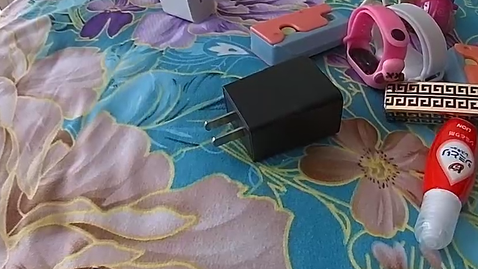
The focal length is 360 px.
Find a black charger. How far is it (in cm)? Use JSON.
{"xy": [288, 105], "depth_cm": 17.1}
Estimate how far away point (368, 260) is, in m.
0.15
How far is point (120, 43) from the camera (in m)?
0.27
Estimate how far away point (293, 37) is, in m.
0.22
